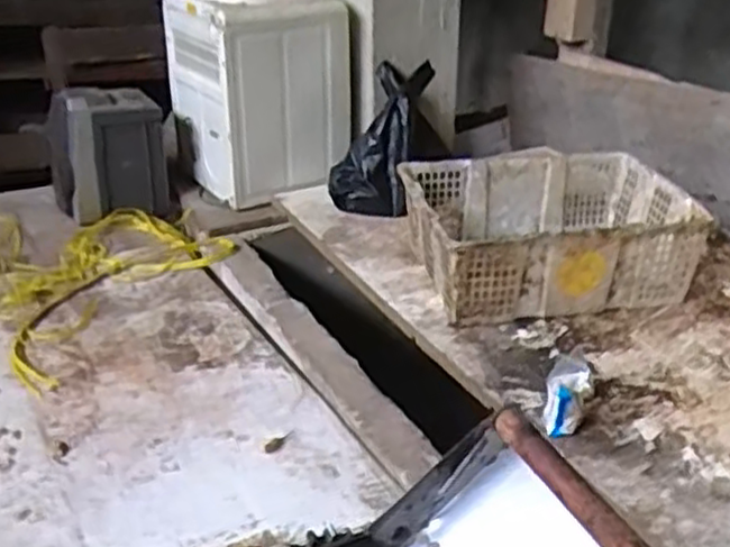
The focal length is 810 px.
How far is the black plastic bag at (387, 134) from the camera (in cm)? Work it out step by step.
Endpoints: (391, 62), (359, 214)
Real size ≈ 32.4 cm
Apparent size = sqrt((391 - 359)^2 + (214 - 62)^2) = 155 px
Distance from the camera = focal length * real size / apparent size = 810 * 32.4 / 155 = 169.3 cm
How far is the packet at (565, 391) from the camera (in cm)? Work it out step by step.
Endpoints: (573, 355), (565, 436)
Real size ≈ 11.1 cm
Apparent size = sqrt((573 - 565)^2 + (436 - 355)^2) = 81 px
Distance from the camera = focal length * real size / apparent size = 810 * 11.1 / 81 = 111.0 cm
